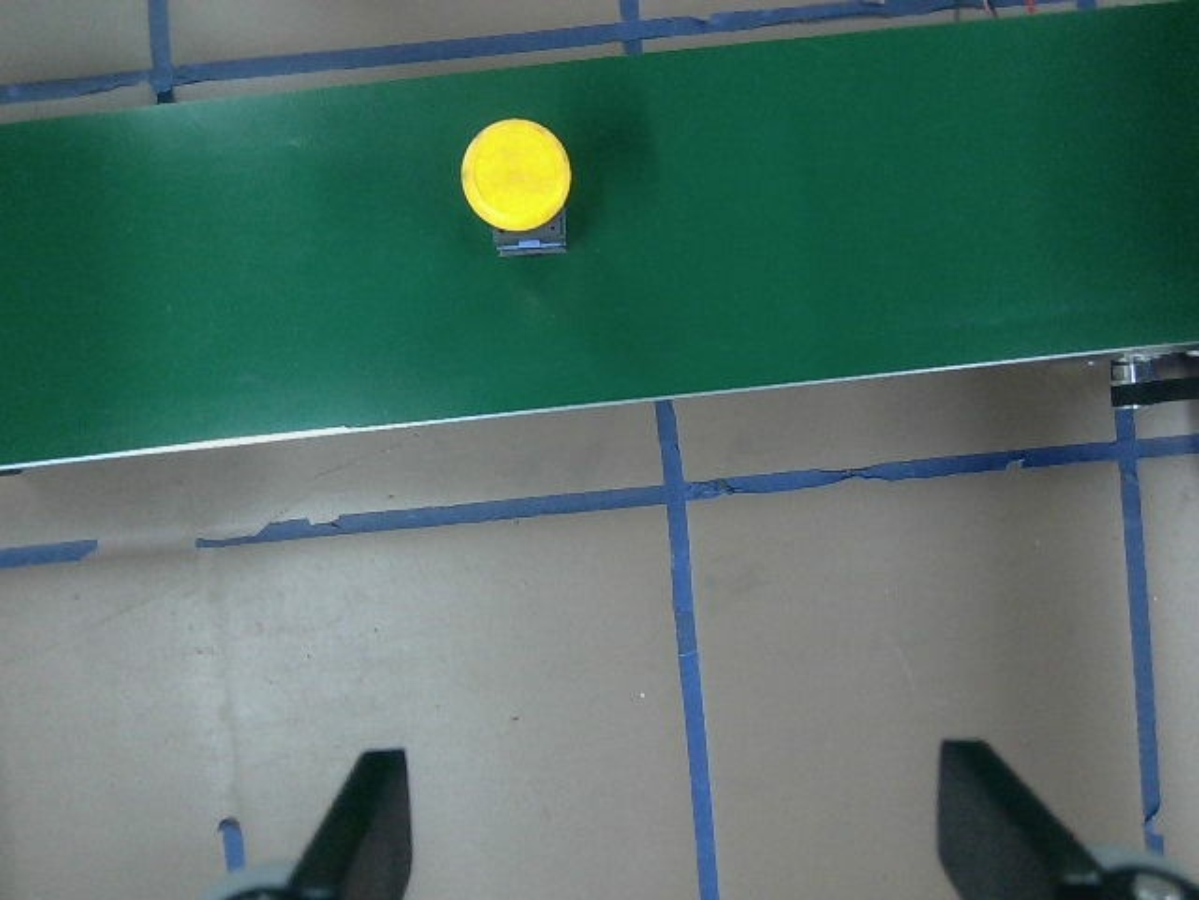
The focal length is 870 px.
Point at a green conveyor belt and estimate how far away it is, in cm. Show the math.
Pixel: (950, 195)
Edge pixels: (581, 62), (616, 399)
Apparent size = √((616 − 581)² + (399 − 62)²) = 339 px
Real size ≈ 14.8 cm
Distance = focal length × real size / apparent size = 870 × 14.8 / 339 = 38.0 cm
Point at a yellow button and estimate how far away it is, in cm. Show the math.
Pixel: (514, 164)
Edge pixels: (516, 119), (516, 229)
Apparent size = 229 − 119 = 110 px
Real size ≈ 4.1 cm
Distance = focal length × real size / apparent size = 870 × 4.1 / 110 = 32.4 cm
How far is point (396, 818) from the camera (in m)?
0.14
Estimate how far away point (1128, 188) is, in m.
0.38
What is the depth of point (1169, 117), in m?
0.38
